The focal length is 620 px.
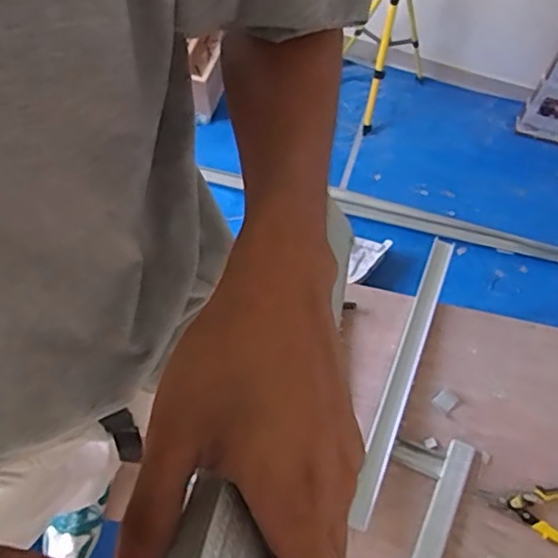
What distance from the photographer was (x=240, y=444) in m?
0.240

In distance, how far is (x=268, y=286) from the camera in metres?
0.260

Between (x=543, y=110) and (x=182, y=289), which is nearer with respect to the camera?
(x=182, y=289)

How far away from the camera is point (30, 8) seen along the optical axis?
238mm

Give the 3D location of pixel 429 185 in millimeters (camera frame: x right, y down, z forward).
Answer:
(616, -386, 2447)

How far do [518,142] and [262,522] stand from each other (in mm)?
2593

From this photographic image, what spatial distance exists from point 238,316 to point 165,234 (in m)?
0.195

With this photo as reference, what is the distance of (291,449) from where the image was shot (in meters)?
0.241

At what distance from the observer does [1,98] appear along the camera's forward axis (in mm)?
261

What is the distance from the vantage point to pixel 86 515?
1.287m

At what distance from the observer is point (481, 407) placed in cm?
139.5

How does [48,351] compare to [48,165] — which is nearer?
[48,165]

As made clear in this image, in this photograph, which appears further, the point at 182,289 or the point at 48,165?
the point at 182,289

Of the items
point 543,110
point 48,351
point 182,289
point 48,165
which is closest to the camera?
point 48,165

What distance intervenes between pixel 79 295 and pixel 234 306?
0.179 metres

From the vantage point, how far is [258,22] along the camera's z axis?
33.2 centimetres

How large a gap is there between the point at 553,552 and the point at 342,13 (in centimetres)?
130.4

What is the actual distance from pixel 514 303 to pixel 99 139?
217.3 centimetres

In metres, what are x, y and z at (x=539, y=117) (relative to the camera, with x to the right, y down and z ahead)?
(1.067, -0.662, 2.402)

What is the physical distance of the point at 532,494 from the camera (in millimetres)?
1328

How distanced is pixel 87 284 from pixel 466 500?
1160 mm

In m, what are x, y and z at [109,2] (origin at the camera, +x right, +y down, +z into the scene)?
(-0.071, -0.118, 0.255)

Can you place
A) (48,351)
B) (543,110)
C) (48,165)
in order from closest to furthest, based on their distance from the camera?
(48,165) < (48,351) < (543,110)
